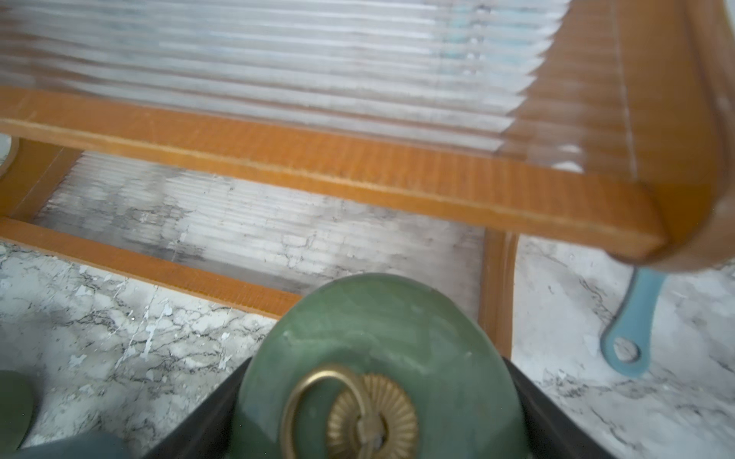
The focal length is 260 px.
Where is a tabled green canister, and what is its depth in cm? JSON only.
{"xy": [394, 391], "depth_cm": 5.9}
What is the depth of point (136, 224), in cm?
26.3
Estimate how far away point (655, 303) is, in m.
0.20
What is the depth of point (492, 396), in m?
0.06
